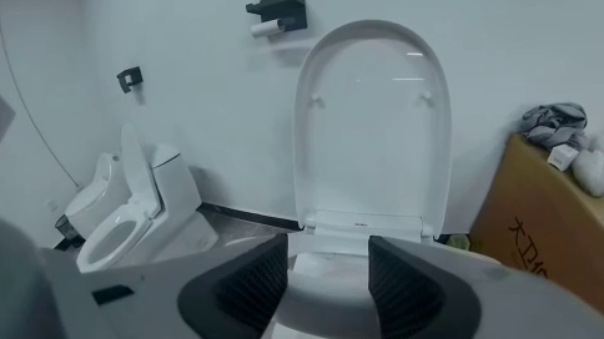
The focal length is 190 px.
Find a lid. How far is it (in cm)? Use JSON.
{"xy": [371, 128], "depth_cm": 45.6}
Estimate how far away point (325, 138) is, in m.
0.488
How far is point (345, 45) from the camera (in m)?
0.413
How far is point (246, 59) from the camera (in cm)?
68.0
